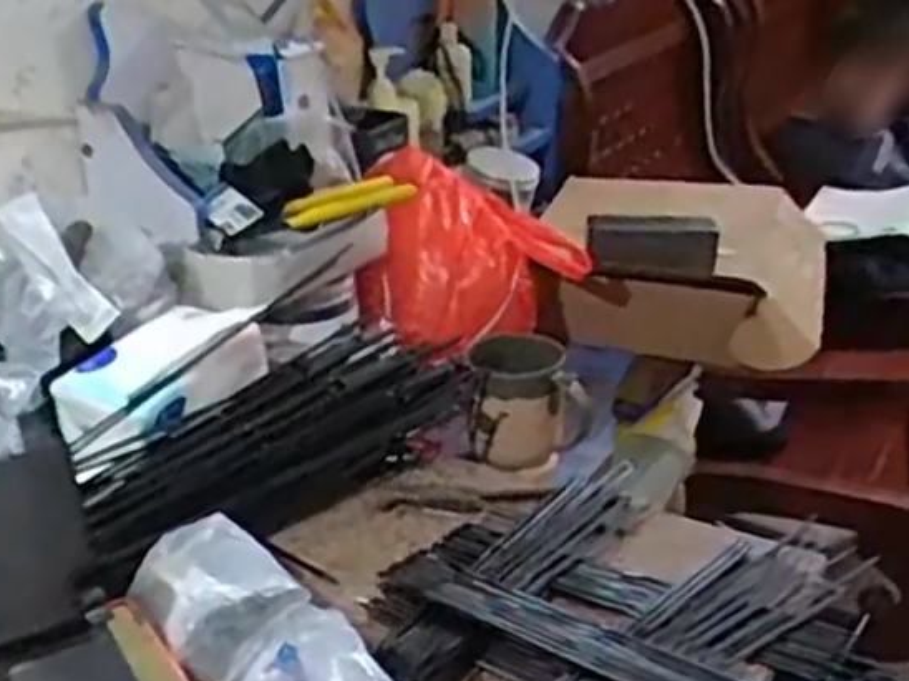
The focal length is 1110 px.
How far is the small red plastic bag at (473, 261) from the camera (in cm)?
107.4
